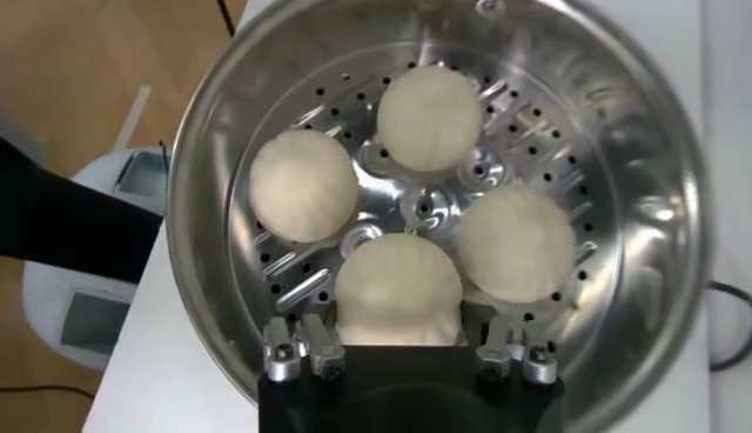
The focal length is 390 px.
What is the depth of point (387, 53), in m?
0.32
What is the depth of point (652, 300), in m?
0.21
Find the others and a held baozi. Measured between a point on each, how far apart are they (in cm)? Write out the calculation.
Others: pixel (303, 185), depth: about 23.9 cm
Held baozi: pixel (398, 284), depth: about 23.3 cm
Difference in the image plane: about 8.4 cm
Depth difference = 23.9 - 23.3 = 0.6 cm
Total distance = sqrt(difference in the image plane^2 + depth difference^2) = sqrt(8.4^2 + 0.6^2) = 8.4 cm
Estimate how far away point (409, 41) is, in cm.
31.1
